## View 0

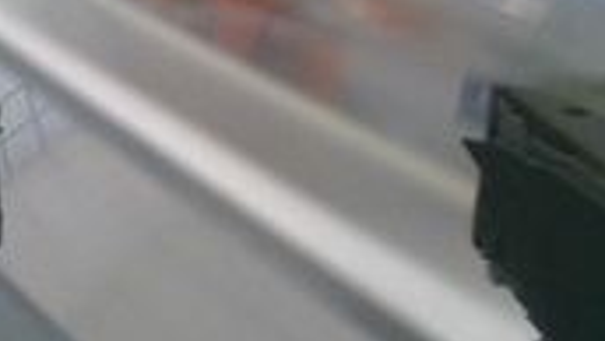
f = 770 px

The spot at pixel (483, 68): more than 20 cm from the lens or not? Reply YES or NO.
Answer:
NO
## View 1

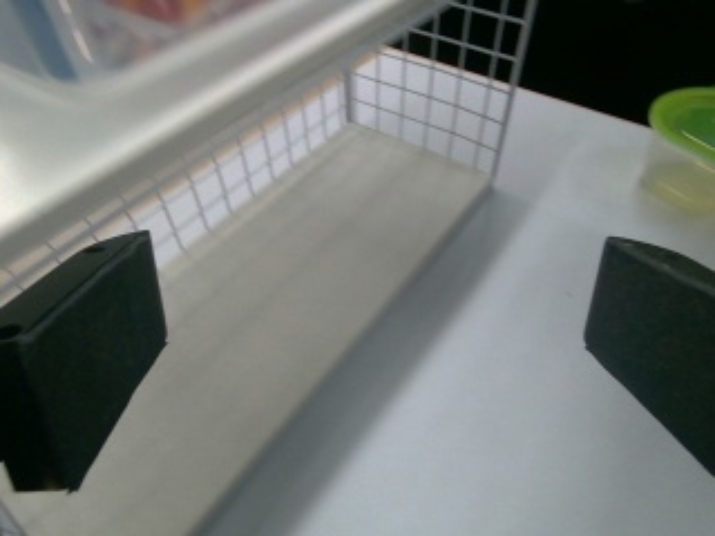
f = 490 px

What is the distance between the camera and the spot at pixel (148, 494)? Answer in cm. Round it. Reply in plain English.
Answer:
Close to 25 cm.
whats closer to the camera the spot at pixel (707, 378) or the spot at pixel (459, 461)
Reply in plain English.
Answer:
The spot at pixel (707, 378) is closer to the camera.
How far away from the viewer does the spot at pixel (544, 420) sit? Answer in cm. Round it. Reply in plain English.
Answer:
Maybe 29 cm.
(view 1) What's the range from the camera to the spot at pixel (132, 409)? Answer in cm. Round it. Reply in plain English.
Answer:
Roughly 28 cm.
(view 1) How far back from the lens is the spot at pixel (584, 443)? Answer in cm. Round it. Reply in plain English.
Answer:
Close to 28 cm.
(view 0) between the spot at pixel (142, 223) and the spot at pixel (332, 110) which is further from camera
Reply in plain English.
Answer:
The spot at pixel (142, 223) is deeper.
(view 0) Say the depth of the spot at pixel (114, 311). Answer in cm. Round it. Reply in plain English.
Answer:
37 cm, roughly.
